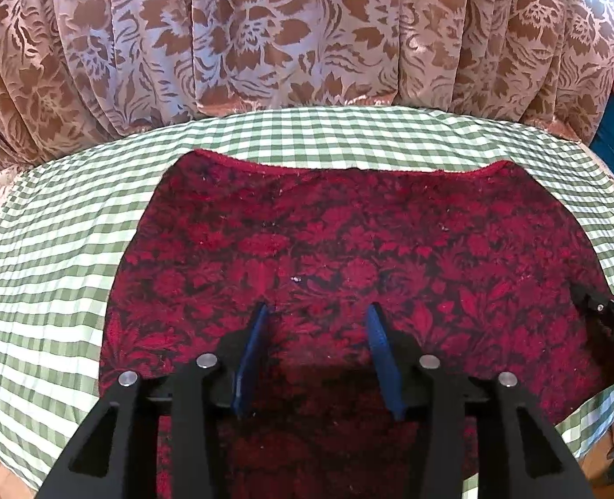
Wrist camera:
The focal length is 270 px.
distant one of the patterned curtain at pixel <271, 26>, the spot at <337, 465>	patterned curtain at pixel <271, 26>
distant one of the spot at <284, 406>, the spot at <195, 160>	spot at <195, 160>
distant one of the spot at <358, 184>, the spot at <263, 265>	spot at <358, 184>
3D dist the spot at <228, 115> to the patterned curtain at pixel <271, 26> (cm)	17
